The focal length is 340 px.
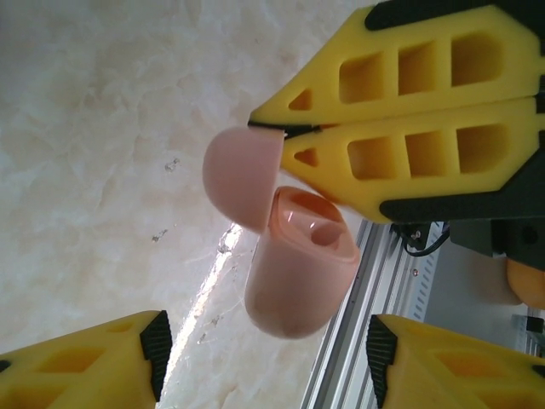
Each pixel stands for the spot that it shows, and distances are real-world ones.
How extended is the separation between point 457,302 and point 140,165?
0.50 meters

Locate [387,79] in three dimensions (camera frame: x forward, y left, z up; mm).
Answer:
(76, -27, 29)

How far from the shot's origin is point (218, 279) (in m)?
0.27

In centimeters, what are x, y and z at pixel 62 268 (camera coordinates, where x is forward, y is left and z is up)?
(20.5, 12.6, -3.8)

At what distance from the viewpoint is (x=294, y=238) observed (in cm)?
6.9

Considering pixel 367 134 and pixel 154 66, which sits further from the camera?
pixel 154 66

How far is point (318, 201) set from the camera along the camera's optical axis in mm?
90

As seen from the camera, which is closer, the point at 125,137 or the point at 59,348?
the point at 59,348

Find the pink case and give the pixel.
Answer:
[298, 290]

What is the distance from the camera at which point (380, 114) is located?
7.7 cm

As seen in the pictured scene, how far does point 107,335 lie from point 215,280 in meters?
0.20

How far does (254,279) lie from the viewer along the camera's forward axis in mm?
73

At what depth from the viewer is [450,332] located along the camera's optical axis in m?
0.07

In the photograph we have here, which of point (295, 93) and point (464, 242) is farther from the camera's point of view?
point (464, 242)

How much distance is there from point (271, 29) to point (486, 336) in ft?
1.91

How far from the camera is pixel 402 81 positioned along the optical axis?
8.2 cm

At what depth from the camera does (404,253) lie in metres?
0.43

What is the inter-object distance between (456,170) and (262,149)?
44 mm
